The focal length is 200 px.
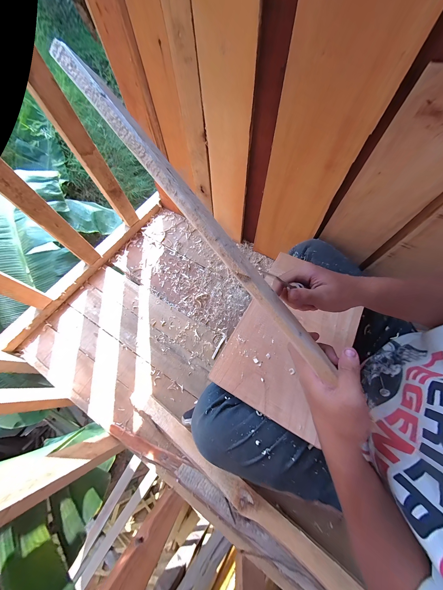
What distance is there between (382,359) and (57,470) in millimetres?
604

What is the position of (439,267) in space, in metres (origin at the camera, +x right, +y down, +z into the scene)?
(0.456, -0.057, 0.415)

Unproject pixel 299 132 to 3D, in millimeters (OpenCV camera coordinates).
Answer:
(148, -307, 373)

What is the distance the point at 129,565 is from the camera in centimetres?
27.4

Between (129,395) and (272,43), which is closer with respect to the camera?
(272,43)

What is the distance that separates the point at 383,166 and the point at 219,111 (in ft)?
1.113

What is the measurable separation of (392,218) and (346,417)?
0.412 m

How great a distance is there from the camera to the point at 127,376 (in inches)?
22.94

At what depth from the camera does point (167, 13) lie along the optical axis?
342 millimetres

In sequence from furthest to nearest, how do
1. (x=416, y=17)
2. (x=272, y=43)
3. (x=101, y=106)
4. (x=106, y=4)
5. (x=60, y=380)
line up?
(x=60, y=380)
(x=106, y=4)
(x=272, y=43)
(x=416, y=17)
(x=101, y=106)

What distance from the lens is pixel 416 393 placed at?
26.6 centimetres

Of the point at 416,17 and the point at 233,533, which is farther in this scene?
the point at 233,533

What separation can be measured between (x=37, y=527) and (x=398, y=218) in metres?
1.107

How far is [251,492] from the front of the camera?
0.427 meters

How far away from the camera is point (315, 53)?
11.46 inches

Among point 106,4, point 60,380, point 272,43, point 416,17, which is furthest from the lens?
point 60,380

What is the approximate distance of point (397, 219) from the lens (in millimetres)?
400

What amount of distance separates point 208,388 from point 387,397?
0.295 meters

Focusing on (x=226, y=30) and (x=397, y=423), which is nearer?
(x=397, y=423)

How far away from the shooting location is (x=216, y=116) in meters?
0.433

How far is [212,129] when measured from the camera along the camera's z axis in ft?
1.510

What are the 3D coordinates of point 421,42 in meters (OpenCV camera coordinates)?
(0.234, -0.295, 0.232)

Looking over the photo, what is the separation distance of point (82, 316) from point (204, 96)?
2.301ft
